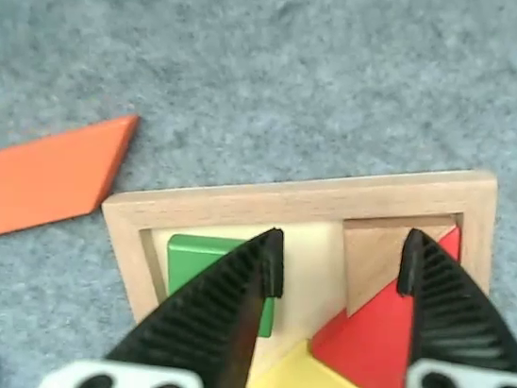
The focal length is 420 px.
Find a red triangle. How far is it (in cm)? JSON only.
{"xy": [363, 345], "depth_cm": 14.7}
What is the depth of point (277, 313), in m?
0.153
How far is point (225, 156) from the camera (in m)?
0.135
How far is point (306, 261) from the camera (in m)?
0.144
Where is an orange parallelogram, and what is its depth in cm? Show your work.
Position in the image: (56, 177)
Edge pixels: (57, 134), (78, 214)
Span in pixels = √((78 − 57)² + (214 − 134)²) = 83 px
Actual span ≈ 2.6 cm
Distance = focal length × actual span / span in pixels = 420 × 2.6 / 83 = 13.2 cm
